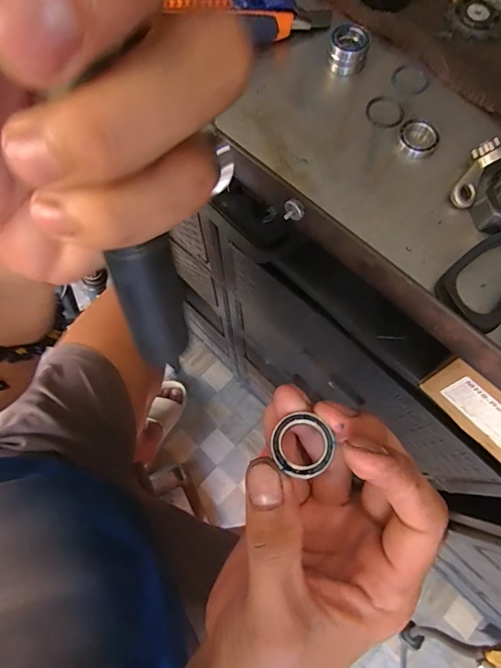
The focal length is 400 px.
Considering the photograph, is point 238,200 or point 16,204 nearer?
point 16,204

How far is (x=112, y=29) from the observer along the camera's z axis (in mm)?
66

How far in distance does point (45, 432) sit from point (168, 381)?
1.856 feet

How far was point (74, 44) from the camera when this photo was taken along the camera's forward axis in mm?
66

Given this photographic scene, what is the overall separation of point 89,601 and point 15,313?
252 millimetres

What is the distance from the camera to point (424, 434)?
357 millimetres

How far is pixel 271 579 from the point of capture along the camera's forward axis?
149 millimetres

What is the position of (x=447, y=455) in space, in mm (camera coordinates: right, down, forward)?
(178, 110, 357)

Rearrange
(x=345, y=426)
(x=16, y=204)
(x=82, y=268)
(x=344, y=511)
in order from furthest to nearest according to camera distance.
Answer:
1. (x=344, y=511)
2. (x=345, y=426)
3. (x=82, y=268)
4. (x=16, y=204)

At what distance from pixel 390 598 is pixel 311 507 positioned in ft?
0.163

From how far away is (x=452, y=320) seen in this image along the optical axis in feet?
0.627

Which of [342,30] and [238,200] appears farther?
[238,200]

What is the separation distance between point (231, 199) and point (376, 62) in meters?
0.134

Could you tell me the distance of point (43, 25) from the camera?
0.209 feet

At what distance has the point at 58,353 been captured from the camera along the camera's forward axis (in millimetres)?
583

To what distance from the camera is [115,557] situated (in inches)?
15.15

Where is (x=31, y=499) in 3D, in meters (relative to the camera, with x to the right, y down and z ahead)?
(-0.173, 0.131, 0.312)

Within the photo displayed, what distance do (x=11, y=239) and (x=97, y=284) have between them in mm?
736

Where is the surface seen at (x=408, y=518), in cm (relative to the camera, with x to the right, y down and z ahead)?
(6.3, 7.3, 15.7)

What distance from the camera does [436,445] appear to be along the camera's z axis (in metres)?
0.358

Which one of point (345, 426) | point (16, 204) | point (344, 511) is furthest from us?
point (344, 511)

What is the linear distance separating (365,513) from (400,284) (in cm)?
11.2

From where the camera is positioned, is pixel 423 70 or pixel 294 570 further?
pixel 423 70
